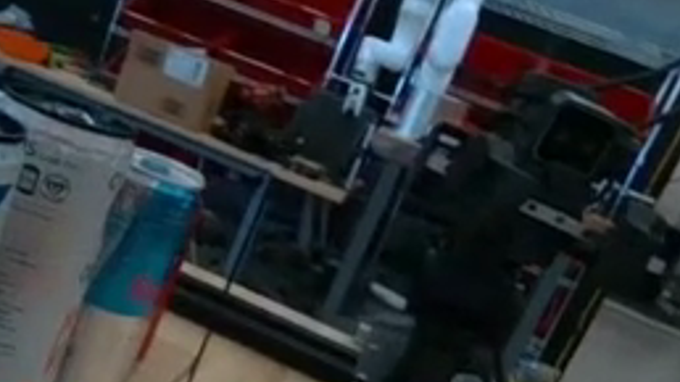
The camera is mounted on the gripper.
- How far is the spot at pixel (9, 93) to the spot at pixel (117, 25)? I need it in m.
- 4.101 m
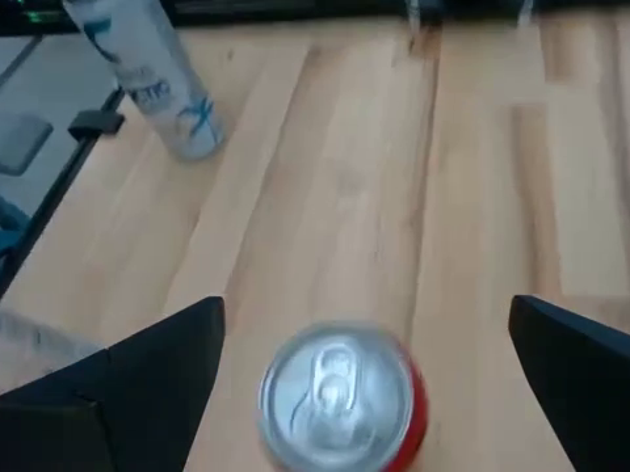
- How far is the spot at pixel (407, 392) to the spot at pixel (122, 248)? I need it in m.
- 0.294 m
